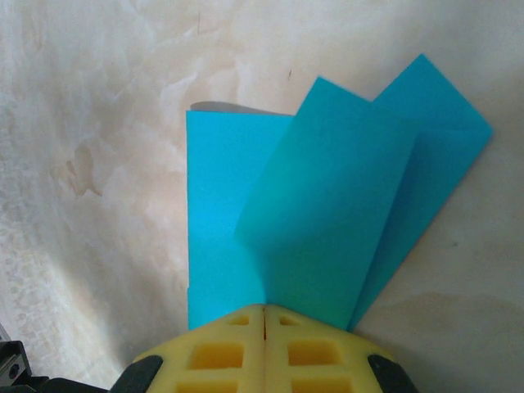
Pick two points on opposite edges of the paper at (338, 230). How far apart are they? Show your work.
Actual size: about 5.4 cm
Edges: (338, 87), (339, 326)
Size in the image = sqrt((339 - 338)^2 + (326 - 87)^2) = 239 px
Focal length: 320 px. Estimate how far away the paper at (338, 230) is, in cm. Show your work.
Depth = focal length * actual size / size in the image = 320 * 5.4 / 239 = 7.2 cm
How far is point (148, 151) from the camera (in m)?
0.12
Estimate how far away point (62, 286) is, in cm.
24.4
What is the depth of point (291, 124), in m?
0.07
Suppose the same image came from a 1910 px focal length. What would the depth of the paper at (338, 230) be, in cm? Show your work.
Depth = focal length * actual size / size in the image = 1910 * 5.4 / 239 = 43.2 cm
